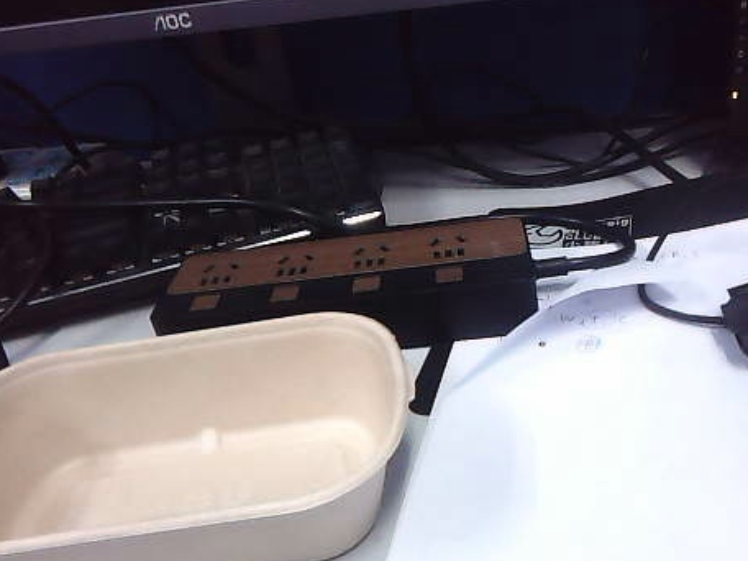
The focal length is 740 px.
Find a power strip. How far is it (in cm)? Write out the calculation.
Location: (453, 279)
Opposite edges: (153, 321), (535, 270)
Size in pixels = √((535 − 153)² + (321 − 270)²) = 385 px
Real size ≈ 19.3 cm
Depth = focal length × real size ÷ size in pixels = 740 × 19.3 ÷ 385 = 37.1 cm
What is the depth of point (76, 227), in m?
0.449
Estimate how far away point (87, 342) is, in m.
0.421
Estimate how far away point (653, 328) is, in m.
0.360
